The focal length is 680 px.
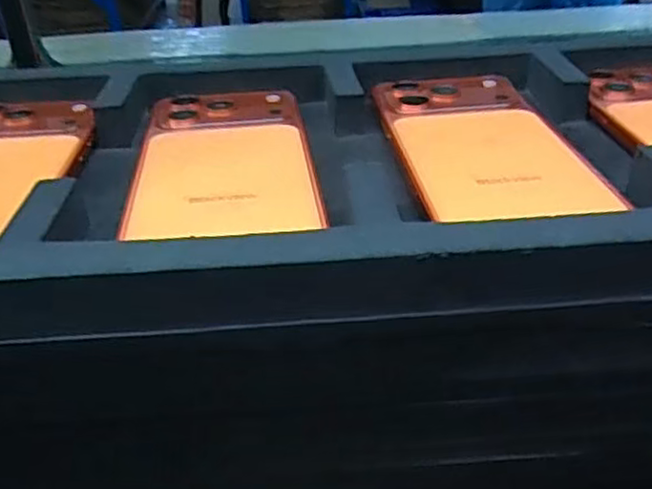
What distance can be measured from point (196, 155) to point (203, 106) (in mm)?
57

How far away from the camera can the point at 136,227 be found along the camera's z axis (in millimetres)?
244

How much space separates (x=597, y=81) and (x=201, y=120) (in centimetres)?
20.8

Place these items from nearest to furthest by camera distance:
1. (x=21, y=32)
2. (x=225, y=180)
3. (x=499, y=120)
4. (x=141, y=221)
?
(x=141, y=221) → (x=225, y=180) → (x=499, y=120) → (x=21, y=32)

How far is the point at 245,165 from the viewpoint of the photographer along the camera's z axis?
29.2cm

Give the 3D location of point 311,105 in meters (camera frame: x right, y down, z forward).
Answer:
(-0.008, -0.074, 0.361)

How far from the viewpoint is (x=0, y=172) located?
29.5 centimetres

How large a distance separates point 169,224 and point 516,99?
195 millimetres

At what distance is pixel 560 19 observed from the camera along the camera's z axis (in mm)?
1471

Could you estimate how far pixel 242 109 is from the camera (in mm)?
347

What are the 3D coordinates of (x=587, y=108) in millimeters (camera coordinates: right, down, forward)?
(132, -69, 339)

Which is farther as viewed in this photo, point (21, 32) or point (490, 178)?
point (21, 32)

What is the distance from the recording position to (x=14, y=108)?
13.97 inches

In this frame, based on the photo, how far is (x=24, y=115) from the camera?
349mm

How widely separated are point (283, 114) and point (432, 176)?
0.328ft

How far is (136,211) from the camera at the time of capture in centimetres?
25.7

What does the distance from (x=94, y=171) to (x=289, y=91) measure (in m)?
0.115

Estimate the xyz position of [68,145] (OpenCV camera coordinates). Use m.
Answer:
(-0.120, -0.046, 0.318)

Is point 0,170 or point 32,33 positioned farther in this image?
point 32,33

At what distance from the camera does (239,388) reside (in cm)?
29.8

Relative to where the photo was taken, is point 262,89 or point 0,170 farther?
point 262,89

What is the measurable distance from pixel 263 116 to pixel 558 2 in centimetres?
165.7

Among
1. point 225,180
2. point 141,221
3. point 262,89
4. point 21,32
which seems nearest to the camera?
point 141,221
